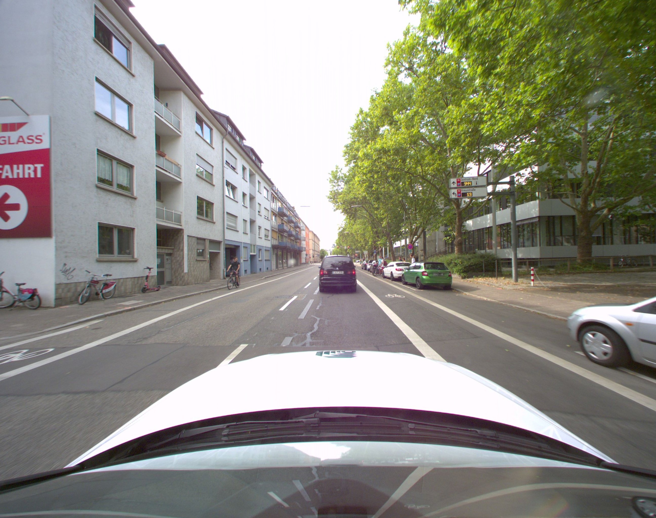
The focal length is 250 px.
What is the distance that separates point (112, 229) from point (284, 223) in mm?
28368

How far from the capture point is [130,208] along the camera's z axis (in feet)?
36.8

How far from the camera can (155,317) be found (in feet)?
22.9

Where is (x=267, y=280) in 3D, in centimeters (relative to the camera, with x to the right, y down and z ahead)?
(-546, 190, 2046)

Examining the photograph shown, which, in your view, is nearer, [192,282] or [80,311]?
[80,311]

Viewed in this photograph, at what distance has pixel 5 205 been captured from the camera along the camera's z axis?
8198 mm

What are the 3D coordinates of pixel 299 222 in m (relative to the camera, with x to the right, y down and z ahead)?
(-8.72, -8.88, 63.89)

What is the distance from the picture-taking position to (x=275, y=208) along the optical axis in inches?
1522

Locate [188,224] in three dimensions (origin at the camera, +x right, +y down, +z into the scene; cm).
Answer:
(-914, -209, 1553)

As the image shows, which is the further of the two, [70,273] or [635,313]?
[70,273]

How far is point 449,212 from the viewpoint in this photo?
21408 millimetres

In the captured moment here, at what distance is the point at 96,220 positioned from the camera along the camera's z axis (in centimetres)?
958

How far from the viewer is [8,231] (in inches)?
321

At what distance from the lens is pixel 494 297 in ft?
32.7

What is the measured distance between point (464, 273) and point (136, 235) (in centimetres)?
1828

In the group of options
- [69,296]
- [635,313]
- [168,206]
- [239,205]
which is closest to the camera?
[635,313]

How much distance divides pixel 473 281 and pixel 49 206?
19.0 metres

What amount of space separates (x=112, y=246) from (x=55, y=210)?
4819 millimetres

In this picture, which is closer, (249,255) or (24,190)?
(24,190)

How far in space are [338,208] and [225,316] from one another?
31926 millimetres

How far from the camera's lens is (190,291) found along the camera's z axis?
41.5 ft

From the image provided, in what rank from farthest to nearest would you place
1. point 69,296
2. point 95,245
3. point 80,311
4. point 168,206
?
point 168,206, point 95,245, point 69,296, point 80,311

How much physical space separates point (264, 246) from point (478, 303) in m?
27.2
